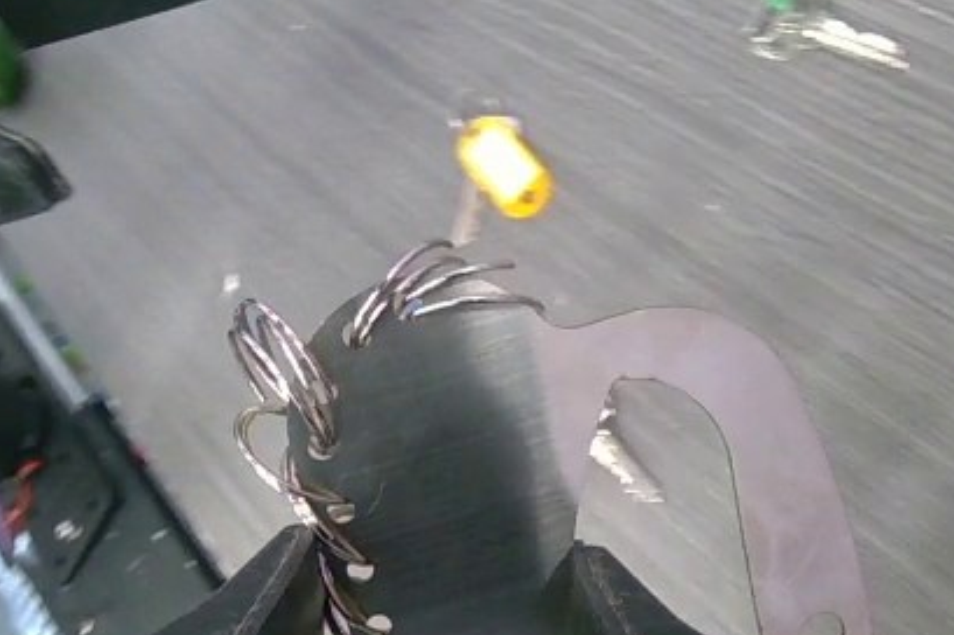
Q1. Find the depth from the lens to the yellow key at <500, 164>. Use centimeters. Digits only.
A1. 35.0

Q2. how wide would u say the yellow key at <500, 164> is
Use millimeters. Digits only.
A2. 25

